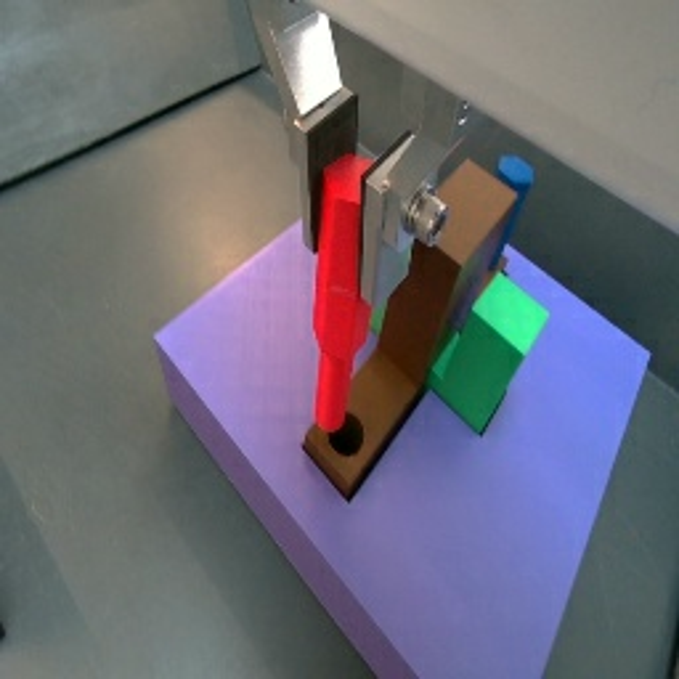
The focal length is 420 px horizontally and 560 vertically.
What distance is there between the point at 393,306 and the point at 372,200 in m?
0.11

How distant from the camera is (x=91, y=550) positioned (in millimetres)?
231

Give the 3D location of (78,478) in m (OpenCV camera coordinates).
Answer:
(-0.154, 0.064, 0.250)

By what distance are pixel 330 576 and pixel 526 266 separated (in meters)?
0.22

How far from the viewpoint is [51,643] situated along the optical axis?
20.9 cm

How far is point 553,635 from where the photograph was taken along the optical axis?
186 mm

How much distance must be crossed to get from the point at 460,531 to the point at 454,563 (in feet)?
0.04

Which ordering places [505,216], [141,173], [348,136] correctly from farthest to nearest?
[141,173], [505,216], [348,136]

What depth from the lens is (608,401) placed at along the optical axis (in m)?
0.26

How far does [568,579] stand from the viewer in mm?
200

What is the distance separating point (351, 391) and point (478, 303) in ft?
0.24

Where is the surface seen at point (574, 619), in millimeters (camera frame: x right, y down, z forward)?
(144, 125, 243)

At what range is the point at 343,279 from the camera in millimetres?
142

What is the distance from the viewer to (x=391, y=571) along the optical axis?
19.2 centimetres

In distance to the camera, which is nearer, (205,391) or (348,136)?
(348,136)

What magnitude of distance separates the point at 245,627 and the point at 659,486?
0.29 m

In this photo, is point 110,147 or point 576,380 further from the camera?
point 110,147

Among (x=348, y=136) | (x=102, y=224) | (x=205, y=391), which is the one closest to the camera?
(x=348, y=136)

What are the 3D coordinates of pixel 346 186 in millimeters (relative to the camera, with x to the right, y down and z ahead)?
(4, -35, 126)

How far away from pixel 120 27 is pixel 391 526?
447mm

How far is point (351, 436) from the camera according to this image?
23.1 cm

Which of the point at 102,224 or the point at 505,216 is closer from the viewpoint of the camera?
the point at 505,216

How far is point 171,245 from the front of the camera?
0.35m
